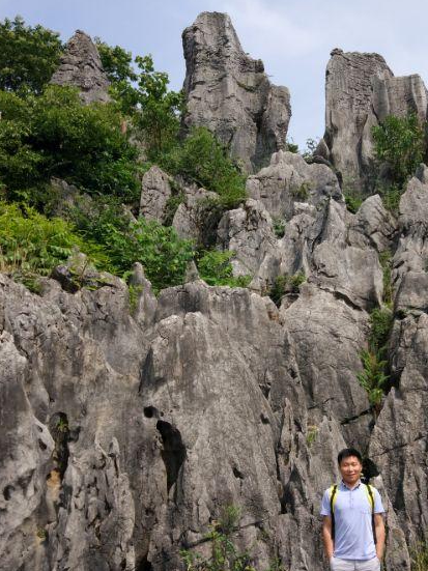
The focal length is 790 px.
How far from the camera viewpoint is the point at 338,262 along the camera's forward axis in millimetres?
15959

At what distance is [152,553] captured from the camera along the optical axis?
832 cm

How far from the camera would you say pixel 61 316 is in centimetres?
956

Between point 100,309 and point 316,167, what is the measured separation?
48.7 ft

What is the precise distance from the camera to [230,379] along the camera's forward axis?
9462 millimetres

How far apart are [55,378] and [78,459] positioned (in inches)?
54.5

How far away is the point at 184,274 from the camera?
47.9ft

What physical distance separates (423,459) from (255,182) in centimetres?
1173

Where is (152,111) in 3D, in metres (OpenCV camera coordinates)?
(-1.91, -5.50, 25.28)

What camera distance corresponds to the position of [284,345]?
38.3ft

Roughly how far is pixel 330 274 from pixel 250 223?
3.98 metres

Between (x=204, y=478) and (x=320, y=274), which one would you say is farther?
(x=320, y=274)

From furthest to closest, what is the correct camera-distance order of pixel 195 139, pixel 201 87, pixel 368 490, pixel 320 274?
pixel 201 87 > pixel 195 139 > pixel 320 274 > pixel 368 490

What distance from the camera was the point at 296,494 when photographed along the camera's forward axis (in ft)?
28.4

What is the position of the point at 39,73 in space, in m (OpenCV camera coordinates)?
(-8.35, -10.24, 39.00)

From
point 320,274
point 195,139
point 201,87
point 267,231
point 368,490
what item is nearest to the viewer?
point 368,490

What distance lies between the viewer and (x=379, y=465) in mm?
12160

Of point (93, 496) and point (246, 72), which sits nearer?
point (93, 496)

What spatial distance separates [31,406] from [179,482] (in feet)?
5.78

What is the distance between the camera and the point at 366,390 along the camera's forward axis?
13.1 metres

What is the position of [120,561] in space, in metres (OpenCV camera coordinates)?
(-0.92, 2.72, 7.90)

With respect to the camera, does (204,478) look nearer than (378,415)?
Yes

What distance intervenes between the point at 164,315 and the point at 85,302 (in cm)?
151
